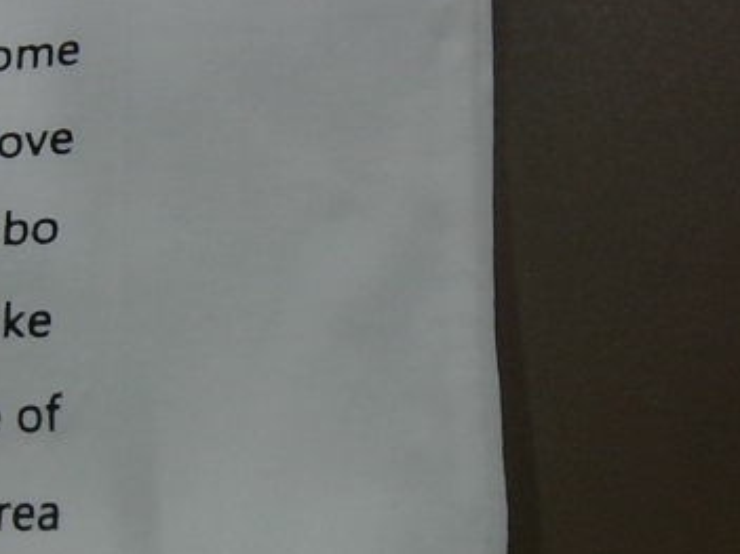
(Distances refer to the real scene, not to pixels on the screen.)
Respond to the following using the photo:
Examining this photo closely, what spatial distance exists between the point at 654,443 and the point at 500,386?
0.035 metres

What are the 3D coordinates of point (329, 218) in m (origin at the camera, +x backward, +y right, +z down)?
(-0.227, -0.009, -0.014)

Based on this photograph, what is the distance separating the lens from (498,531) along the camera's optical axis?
0.209 metres

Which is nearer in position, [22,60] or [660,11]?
[660,11]

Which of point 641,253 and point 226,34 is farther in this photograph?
point 226,34

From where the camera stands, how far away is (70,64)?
0.242 metres

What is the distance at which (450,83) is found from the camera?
0.744 feet

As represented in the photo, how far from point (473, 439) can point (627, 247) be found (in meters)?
0.054

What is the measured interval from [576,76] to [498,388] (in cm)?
7.3

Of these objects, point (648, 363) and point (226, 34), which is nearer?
point (648, 363)

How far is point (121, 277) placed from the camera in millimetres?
232

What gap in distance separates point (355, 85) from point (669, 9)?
7.3 centimetres

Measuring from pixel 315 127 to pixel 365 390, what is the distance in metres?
0.063

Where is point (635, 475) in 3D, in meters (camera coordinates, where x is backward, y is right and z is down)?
(-0.207, 0.057, 0.042)

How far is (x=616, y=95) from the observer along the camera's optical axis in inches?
8.73

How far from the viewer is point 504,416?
21.3 cm

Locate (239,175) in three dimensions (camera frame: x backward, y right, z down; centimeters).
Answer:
(-23.1, -3.1, -2.4)

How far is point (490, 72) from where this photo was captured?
0.226 metres

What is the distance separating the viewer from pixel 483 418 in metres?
0.215

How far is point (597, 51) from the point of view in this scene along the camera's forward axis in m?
0.224

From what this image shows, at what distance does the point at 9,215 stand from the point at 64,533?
78mm
